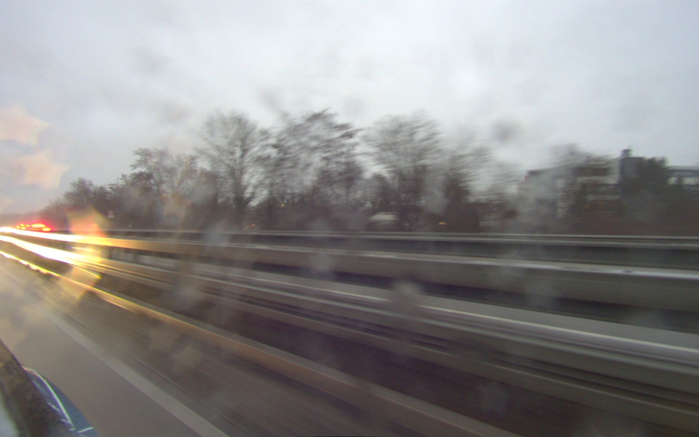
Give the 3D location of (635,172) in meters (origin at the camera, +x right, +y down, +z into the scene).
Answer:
(53.48, -8.01, 66.71)

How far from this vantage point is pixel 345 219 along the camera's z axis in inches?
1008

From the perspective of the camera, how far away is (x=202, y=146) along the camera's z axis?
31773mm

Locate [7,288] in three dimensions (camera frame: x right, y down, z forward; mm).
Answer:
(-7951, 1641, 8566)

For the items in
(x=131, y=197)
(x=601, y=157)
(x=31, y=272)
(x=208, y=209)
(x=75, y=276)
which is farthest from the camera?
(x=131, y=197)

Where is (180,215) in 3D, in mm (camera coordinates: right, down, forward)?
(-23215, -245, 51339)

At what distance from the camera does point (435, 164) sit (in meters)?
21.4

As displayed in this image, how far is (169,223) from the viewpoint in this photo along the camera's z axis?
46.3 metres

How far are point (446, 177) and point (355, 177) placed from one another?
777 centimetres

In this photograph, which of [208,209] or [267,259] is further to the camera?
[208,209]

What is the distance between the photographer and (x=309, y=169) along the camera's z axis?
2934 centimetres

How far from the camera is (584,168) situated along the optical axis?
3353 cm

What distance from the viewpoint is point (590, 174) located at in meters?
32.6

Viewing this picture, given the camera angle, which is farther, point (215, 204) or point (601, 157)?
point (215, 204)

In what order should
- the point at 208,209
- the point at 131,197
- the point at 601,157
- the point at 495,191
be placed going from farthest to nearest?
the point at 131,197 > the point at 208,209 > the point at 601,157 > the point at 495,191

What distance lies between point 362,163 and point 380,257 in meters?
26.5

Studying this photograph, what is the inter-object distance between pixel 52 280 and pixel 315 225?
1868cm

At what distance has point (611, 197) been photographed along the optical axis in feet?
104

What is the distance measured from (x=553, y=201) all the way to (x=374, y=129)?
38.0 meters

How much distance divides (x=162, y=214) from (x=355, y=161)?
31.6 meters

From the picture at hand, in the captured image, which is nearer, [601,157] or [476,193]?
[476,193]

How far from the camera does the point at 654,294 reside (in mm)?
1958

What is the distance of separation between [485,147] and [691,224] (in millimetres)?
9415
